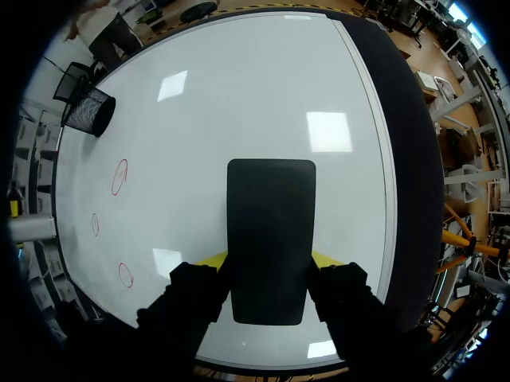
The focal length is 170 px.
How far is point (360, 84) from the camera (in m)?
0.151
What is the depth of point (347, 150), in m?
0.151
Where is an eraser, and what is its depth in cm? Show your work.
Location: (271, 239)
Endpoints: (227, 240), (312, 243)
Span in the image = √((312 − 227)² + (243 − 240)²) = 85 px
Real span ≈ 4.7 cm
Depth = focal length × real span / span in the image = 170 × 4.7 / 85 = 9.4 cm
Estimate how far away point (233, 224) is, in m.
0.089
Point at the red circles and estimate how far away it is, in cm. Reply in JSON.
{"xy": [120, 177], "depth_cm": 17.3}
